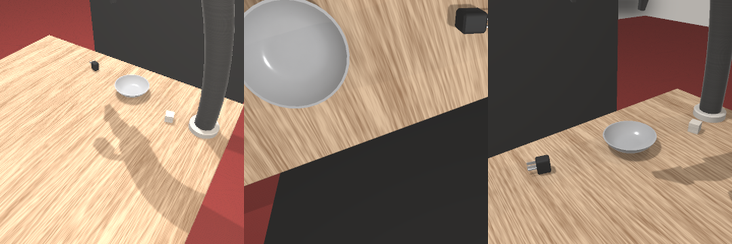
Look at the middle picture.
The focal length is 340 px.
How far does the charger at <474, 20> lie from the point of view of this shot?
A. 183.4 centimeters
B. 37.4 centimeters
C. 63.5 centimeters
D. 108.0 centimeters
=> B. 37.4 centimeters
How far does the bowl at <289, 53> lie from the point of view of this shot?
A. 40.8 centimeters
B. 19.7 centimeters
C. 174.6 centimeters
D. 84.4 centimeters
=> A. 40.8 centimeters
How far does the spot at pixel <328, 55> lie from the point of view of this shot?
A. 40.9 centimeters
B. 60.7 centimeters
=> A. 40.9 centimeters
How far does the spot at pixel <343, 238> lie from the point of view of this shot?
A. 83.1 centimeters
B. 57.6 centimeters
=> A. 83.1 centimeters
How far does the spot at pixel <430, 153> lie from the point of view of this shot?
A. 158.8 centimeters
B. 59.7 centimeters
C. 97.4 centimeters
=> C. 97.4 centimeters
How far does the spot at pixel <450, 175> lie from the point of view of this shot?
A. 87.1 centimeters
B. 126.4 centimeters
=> A. 87.1 centimeters
